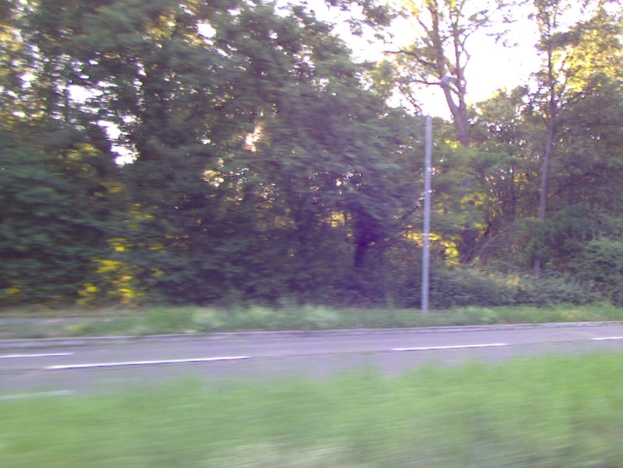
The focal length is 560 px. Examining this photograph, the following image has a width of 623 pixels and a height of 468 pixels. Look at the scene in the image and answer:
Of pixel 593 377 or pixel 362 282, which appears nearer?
pixel 593 377

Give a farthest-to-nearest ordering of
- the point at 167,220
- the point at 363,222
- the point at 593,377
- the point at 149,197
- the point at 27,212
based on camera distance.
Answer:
1. the point at 167,220
2. the point at 363,222
3. the point at 149,197
4. the point at 27,212
5. the point at 593,377

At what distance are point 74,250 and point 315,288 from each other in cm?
775

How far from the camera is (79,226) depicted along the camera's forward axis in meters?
17.8

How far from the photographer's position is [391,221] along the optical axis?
63.4ft

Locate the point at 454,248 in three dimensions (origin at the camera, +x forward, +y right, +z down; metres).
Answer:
(33.45, 8.78, 0.86)

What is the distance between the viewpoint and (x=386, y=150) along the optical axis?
20142 millimetres

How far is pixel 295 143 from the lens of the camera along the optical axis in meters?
17.7

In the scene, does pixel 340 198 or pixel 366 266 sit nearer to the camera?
pixel 340 198

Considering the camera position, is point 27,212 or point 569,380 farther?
point 27,212

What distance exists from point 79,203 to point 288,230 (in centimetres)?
654

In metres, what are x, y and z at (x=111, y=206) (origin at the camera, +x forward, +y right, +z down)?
(18.79, -6.26, -0.79)

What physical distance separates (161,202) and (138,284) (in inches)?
101

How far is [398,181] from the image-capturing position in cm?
1841

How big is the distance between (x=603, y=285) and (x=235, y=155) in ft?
64.9

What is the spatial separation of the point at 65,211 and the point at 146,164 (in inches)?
106

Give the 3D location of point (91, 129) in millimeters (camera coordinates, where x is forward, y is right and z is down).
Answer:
(18002, -6515, -2959)

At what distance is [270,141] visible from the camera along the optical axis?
17916 mm

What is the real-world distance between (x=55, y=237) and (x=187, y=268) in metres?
3.72

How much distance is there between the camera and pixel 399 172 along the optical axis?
19.0 meters

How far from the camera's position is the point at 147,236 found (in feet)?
58.8

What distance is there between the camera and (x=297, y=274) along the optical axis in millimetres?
19791

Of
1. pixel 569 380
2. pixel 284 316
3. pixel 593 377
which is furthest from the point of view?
pixel 284 316
